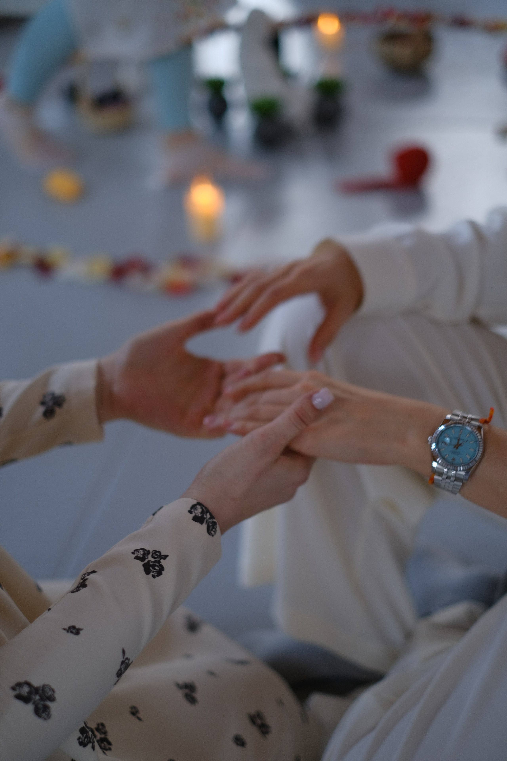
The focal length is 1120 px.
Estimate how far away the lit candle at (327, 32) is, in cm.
405.3
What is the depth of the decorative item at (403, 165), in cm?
258.1
